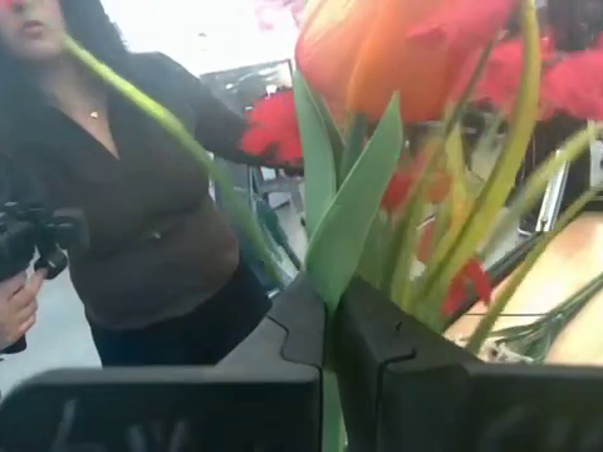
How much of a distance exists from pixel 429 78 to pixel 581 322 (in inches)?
18.28

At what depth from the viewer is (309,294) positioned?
0.289ft

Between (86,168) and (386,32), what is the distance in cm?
56.1

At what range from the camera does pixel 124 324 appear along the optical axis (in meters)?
0.630

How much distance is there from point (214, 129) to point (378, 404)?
2.183 feet

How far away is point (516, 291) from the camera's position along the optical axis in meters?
0.534

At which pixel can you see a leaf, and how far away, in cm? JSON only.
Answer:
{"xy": [324, 283], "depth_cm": 9.5}

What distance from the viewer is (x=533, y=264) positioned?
0.593 meters

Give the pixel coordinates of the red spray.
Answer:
(596,86)

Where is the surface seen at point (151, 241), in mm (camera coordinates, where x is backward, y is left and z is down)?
(-602, 227, 24)

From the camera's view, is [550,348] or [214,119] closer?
[550,348]

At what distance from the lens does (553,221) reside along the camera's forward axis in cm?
68.2

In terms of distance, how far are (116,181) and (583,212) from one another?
30.28 inches

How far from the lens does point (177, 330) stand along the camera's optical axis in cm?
65.5

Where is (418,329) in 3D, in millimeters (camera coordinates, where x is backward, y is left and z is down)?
(-71, -20, 18)

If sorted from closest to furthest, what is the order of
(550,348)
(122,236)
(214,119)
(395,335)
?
(395,335)
(550,348)
(122,236)
(214,119)

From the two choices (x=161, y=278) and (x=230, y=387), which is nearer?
(x=230, y=387)

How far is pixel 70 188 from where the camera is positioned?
0.533 meters

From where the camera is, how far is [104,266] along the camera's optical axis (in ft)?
1.938
